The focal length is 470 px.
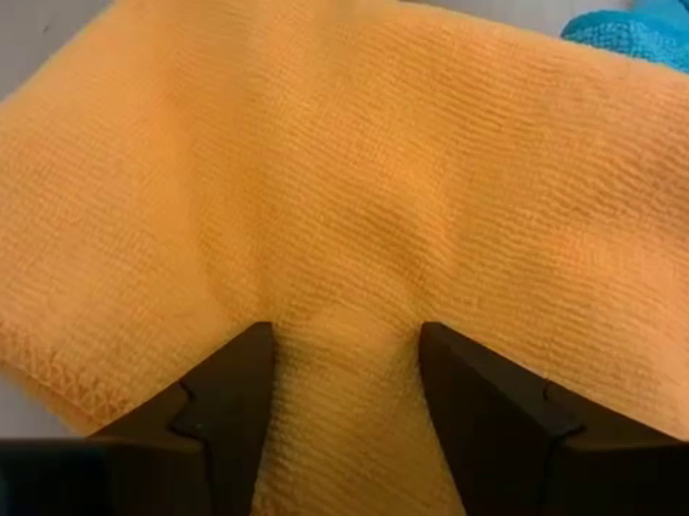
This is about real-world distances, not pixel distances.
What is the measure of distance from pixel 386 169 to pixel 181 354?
0.216ft

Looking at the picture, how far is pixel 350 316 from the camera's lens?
4.22 inches

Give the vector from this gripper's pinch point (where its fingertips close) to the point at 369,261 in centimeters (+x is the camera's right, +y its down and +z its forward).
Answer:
(0.3, -1.8, 0.2)

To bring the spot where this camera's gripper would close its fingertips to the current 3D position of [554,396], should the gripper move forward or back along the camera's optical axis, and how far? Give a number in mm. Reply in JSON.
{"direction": "back", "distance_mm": 37}

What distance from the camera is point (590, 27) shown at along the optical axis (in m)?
0.142

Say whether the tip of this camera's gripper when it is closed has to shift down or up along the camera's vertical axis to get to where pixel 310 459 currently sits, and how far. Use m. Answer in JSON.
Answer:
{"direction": "down", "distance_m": 0.022}

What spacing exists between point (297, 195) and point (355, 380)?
0.046 meters

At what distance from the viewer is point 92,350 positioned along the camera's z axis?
97mm

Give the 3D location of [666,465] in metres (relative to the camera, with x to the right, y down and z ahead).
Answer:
(0.030, 0.020, 0.046)

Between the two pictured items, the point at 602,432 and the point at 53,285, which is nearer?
the point at 602,432

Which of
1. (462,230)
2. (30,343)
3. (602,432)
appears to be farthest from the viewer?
(462,230)

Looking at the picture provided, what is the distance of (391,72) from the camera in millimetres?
125

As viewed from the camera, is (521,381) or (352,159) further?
(352,159)

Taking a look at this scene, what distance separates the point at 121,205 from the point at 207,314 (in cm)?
3.5

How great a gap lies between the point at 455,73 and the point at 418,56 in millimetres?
11

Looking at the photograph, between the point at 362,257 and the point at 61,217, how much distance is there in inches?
2.85

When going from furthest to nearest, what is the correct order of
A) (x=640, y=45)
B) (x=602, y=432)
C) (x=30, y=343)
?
1. (x=640, y=45)
2. (x=30, y=343)
3. (x=602, y=432)

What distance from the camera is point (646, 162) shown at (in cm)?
11.8

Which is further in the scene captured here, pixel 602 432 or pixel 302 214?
pixel 302 214

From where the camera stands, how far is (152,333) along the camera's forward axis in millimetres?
100

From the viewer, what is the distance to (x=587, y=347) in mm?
104

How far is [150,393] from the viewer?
96 millimetres

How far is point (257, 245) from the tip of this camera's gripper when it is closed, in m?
0.032

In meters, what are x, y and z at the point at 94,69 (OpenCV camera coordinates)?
(-0.069, -0.052, 0.122)

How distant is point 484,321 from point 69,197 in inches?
4.02

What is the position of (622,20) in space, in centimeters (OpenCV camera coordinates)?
(8.1, -6.9, 14.1)

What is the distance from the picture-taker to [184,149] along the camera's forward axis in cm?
12.0
